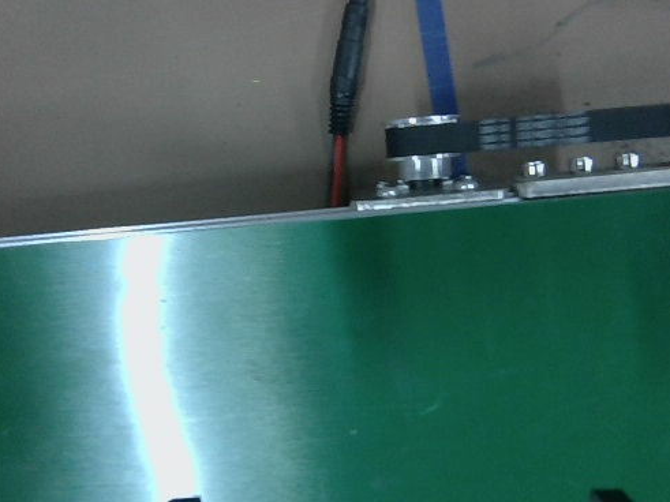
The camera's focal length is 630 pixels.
What depth does the camera see point (227, 44) at? In cm, please. Answer in a sentence. Answer: Along the camera's viewing axis, point (227, 44) is 26.1 cm out.
What depth does the camera see point (292, 168) at? In cm, please. Answer in a sentence. Answer: Along the camera's viewing axis, point (292, 168) is 26.7 cm out.
What depth does the camera see point (6, 137) at? In cm, please. Answer in a sentence. Answer: Along the camera's viewing axis, point (6, 137) is 27.4 cm out.
What depth does the camera see point (470, 273) at? In cm, please. Answer in a sentence. Answer: Along the camera's viewing axis, point (470, 273) is 20.1 cm out.
What depth does the camera see point (27, 310) at? In cm, please. Answer in a sentence. Answer: Along the camera's viewing axis, point (27, 310) is 21.8 cm out.
What depth does the camera see point (291, 329) at? In cm, please. Answer in a sentence. Answer: Along the camera's viewing axis, point (291, 329) is 21.1 cm out.
